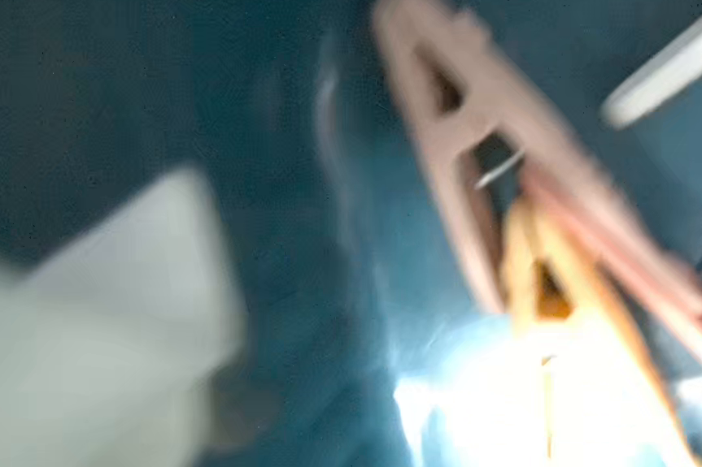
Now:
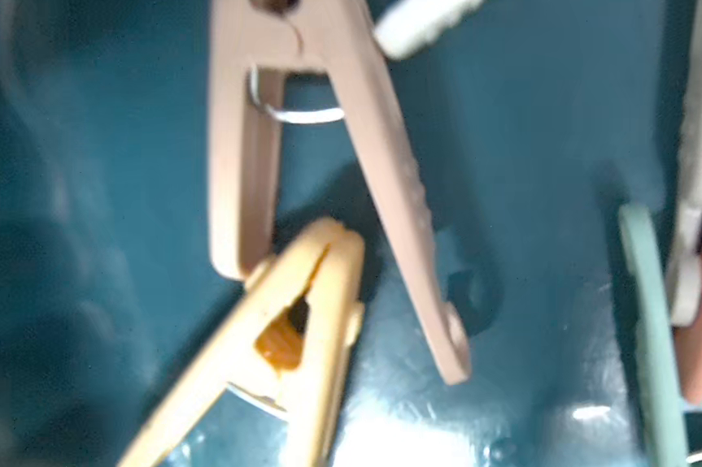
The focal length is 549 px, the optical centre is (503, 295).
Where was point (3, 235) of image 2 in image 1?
[315, 261]
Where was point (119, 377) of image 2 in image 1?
[370, 362]
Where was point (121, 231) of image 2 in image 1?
[379, 251]
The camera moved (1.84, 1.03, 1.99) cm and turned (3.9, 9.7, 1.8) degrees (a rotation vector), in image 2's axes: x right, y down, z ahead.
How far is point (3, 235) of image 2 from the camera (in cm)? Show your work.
In image 1: (315, 261)
Lens distortion: small
With the camera's turn undone = (315, 261) rotated by (-3.9, -9.7, -1.8) degrees = (204, 305)
Shift in x = 204 - 3 = 201 px
Pixels from centre = 204 - 503 = -299 px
Depth = (focal length * move right - pixels from centre * move ahead) / shift = (549 * 1.84 - (-299) * 1.99) / 201 = (1010.16 - (-595.01)) / 201 = 1605.17 / 201 = 8.0 cm
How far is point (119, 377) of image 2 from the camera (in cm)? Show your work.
In image 1: (370, 362)
Lens distortion: small
With the camera's turn undone = (370, 362) rotated by (-3.9, -9.7, -1.8) degrees = (267, 411)
Shift in x = 267 - 119 = 148 px
Pixels from centre = 267 - 503 = -236 px
Depth = (focal length * move right - pixels from centre * move ahead) / shift = (549 * 1.84 - (-236) * 1.99) / 148 = (1010.16 - (-469.64)) / 148 = 1479.8 / 148 = 10.0 cm
